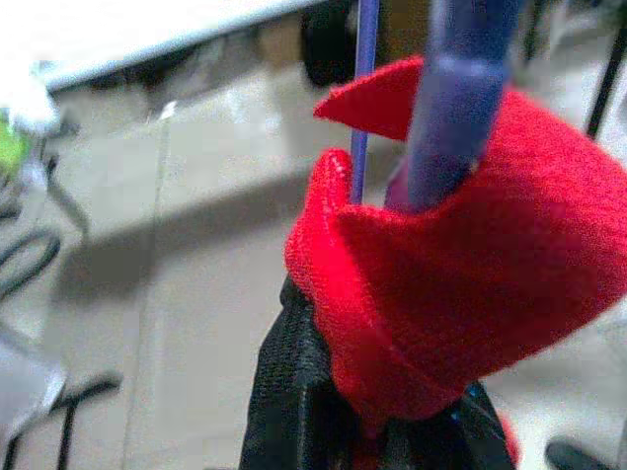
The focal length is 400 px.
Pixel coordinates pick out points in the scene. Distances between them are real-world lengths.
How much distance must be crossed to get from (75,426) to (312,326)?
110.9 cm

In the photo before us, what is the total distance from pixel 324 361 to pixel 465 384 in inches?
0.80

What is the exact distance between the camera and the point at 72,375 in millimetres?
981

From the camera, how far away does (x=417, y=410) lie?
5.4 centimetres

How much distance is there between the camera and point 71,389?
0.947m

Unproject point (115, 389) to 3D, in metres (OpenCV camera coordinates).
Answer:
(-0.478, 0.373, 0.963)

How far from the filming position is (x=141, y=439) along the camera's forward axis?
880 millimetres

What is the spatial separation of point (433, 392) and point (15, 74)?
79.7 cm

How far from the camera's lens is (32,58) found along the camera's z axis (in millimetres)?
670

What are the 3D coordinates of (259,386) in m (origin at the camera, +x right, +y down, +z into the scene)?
(-0.009, 0.024, 0.064)

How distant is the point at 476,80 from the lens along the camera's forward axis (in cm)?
4.3

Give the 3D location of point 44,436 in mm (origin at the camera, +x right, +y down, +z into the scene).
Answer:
(-614, 462, 916)

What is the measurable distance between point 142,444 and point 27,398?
0.876 feet

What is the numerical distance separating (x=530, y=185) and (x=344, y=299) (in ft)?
0.087

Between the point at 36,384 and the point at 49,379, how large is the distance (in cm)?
2.8

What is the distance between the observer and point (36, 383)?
34.33 inches

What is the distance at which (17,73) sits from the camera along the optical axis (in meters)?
0.629

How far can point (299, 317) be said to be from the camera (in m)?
0.066
